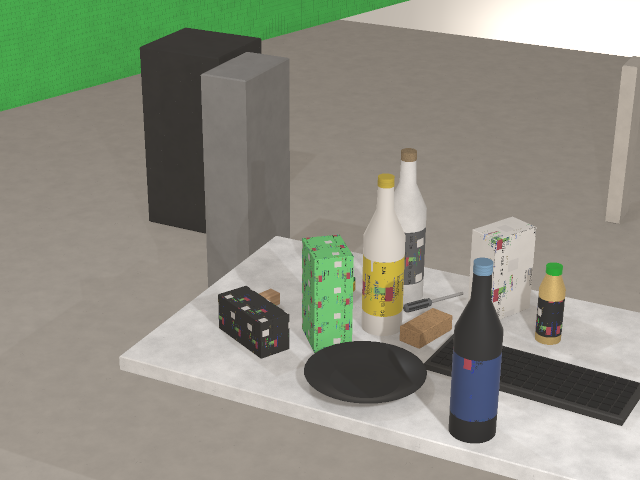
the box at pixel (425,328) camera distance = 2.23 m.
the plate at pixel (365,372) camera distance = 2.14 m.
the bottle at pixel (550,306) camera distance = 2.21 m.
point (389,87) camera distance = 5.88 m.
point (348,382) camera distance = 2.11 m.
point (298,347) camera distance = 2.23 m.
